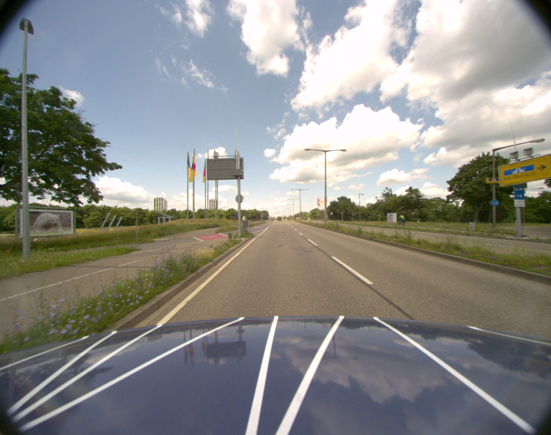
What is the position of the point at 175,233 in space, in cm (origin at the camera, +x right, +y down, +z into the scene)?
(-1251, 166, 2402)

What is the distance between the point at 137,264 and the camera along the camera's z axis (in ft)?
22.1

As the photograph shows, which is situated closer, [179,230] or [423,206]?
[179,230]

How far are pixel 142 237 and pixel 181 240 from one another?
4.63m

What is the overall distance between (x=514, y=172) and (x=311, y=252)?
572 inches

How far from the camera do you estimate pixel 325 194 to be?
25917 mm

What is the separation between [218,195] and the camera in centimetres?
5476

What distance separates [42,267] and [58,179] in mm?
10167

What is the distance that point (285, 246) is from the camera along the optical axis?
36.4ft

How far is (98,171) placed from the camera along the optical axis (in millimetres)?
15125

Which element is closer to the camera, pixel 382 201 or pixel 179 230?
pixel 179 230

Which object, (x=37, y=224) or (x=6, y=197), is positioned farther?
(x=37, y=224)

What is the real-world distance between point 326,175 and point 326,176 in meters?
0.28

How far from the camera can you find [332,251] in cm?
908

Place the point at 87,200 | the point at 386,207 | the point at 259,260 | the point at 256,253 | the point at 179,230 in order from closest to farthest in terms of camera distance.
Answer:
1. the point at 259,260
2. the point at 256,253
3. the point at 87,200
4. the point at 179,230
5. the point at 386,207

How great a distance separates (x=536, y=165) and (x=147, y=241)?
27.9m

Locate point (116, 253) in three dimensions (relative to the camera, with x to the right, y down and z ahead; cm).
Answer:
(-741, 155, 897)

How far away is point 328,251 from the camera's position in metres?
8.87

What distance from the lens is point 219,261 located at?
7152mm

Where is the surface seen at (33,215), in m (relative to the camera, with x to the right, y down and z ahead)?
(-46.10, -0.87, 36.73)

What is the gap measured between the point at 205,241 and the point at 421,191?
2314 inches

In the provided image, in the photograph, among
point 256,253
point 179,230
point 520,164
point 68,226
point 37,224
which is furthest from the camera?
point 68,226

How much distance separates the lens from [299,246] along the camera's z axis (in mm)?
10827
